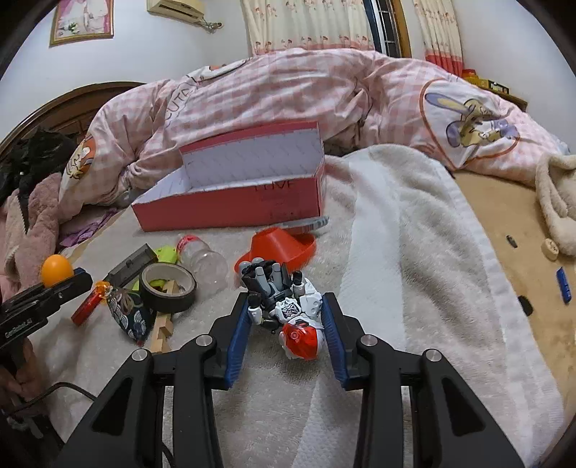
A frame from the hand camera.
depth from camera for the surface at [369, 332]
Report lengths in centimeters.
12.3 centimeters
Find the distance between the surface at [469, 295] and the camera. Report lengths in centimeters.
11.9 centimeters
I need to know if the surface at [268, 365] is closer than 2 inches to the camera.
Nope
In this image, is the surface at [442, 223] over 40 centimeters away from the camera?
Nope
